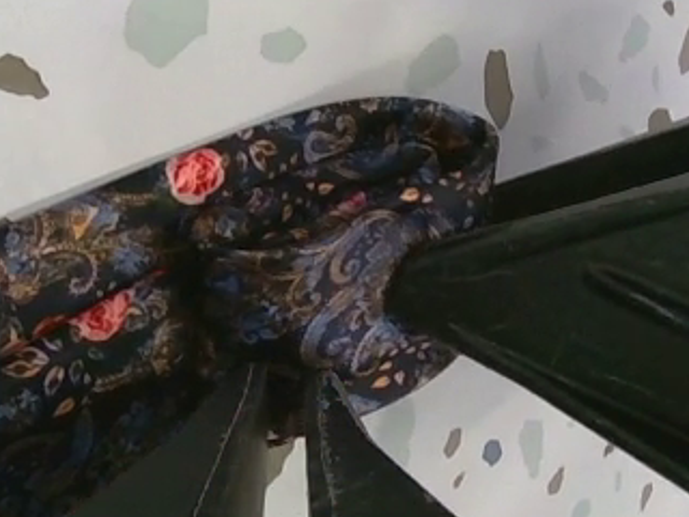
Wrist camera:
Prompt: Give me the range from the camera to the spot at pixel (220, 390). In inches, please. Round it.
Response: Approximately 5 inches.

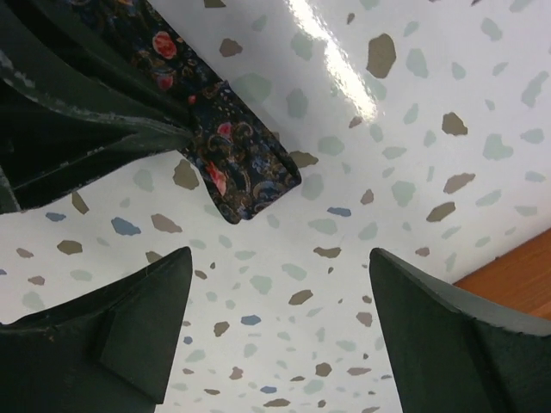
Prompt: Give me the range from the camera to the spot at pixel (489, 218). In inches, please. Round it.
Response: Approximately 9 inches.

